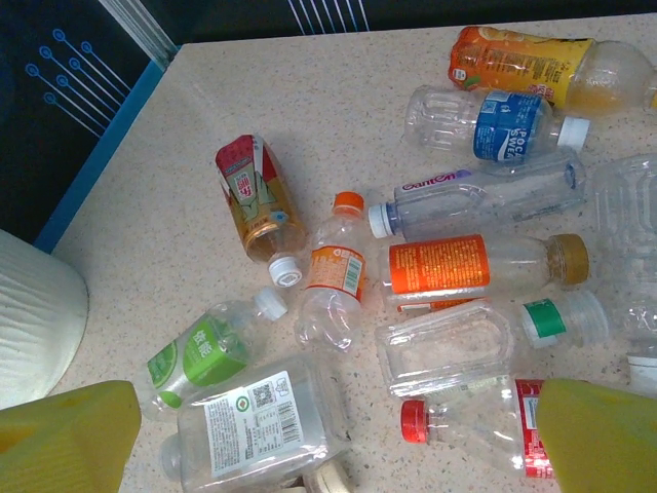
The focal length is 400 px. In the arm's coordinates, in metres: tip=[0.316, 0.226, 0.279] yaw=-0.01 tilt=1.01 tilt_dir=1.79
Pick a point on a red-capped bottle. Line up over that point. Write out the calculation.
Red-capped bottle: pixel (467, 421)
Going straight down, the gripper lands at: (451, 449)
Offset right in the image ≈ 0.016 m
Offset up in the image ≈ 0.018 m
Image right, in the arm's axes = (cos(yaw), sin(yaw)) = (cos(-0.01), sin(-0.01)) = (1.000, -0.010)
Image up, in the arm's axes = (-sin(yaw), cos(yaw)) = (0.010, 1.000)
Move = offset right * image right + offset up * image up = 0.016 * (1.000, -0.010) + 0.018 * (0.010, 1.000) = (0.016, 0.018) m
Goal = tip + move = (0.316, 0.226) + (0.016, 0.018) = (0.332, 0.244) m
Distance to move = sqrt(0.016^2 + 0.018^2) = 0.024 m
Lined up before the move (within 0.02 m)? 0.024 >= 0.02, so no
